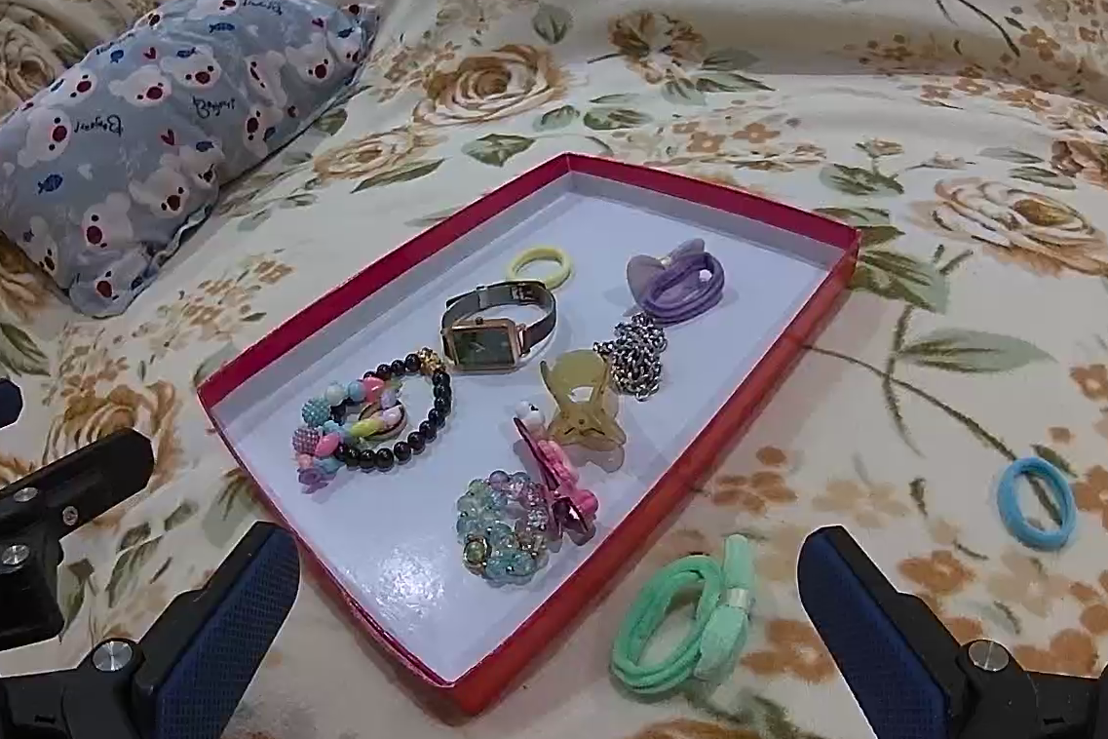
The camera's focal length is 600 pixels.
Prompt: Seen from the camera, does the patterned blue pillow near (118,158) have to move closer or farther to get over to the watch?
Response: Closer.

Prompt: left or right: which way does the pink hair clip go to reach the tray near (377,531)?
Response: Left.

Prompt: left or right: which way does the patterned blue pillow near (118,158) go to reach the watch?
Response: Right.

